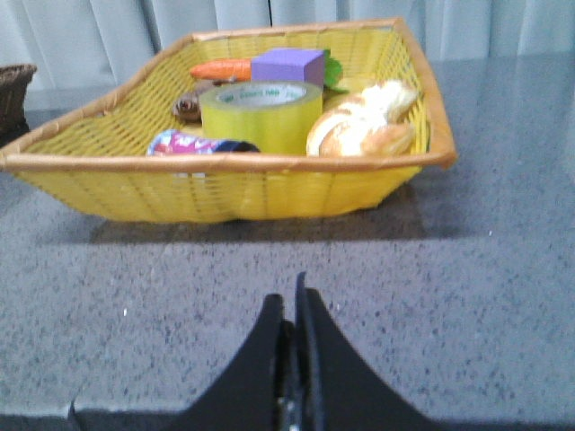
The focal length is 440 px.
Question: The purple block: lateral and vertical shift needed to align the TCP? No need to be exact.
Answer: The end effector points straight at the purple block after shifting 1 centimetre left and 5 centimetres up.

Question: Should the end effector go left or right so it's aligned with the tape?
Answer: To reach the tape, the hand has to go left.

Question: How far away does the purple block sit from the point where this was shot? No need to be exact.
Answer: The purple block appears at a camera distance of 44 centimetres.

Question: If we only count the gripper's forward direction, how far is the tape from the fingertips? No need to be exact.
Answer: The gripper's remaining advance to be level with the tape is 26 centimetres.

